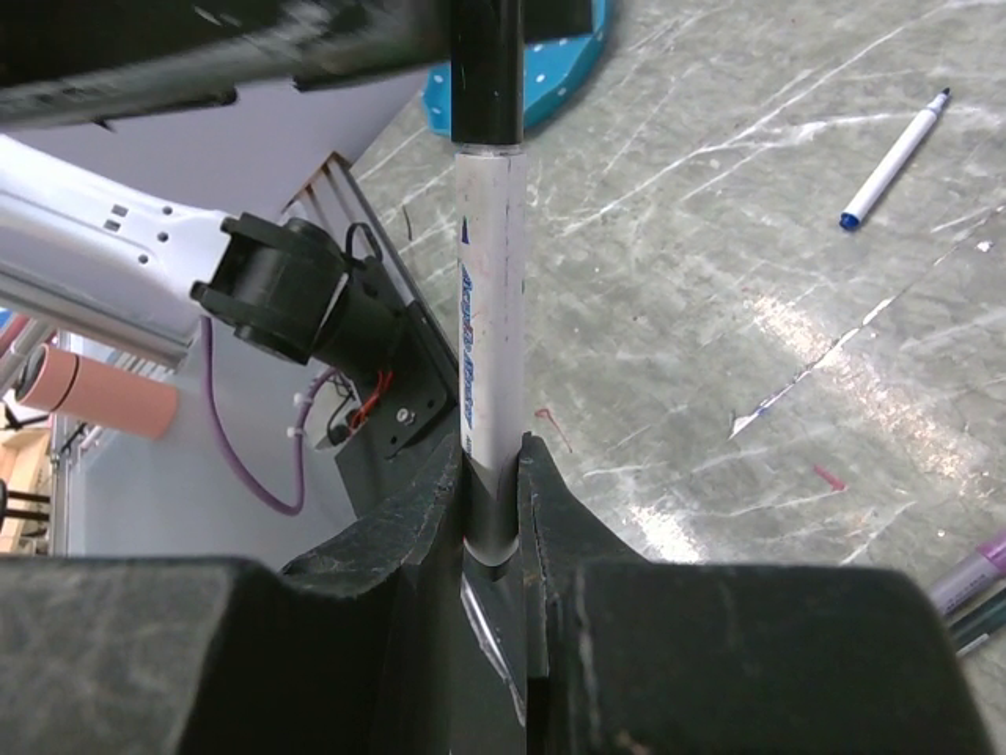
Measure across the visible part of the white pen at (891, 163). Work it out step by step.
Actual span: about 8.9 cm
Edges: (844, 227), (947, 88)
Span in the image = sqrt((947 - 844)^2 + (227 - 88)^2) = 173 px
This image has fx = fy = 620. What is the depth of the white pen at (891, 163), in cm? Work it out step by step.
Depth = focal length * actual span / span in the image = 620 * 8.9 / 173 = 31.9 cm
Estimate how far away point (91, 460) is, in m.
0.769
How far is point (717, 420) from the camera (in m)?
0.330
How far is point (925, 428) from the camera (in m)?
0.274
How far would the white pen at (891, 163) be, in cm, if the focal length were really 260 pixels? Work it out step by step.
Depth = focal length * actual span / span in the image = 260 * 8.9 / 173 = 13.4 cm
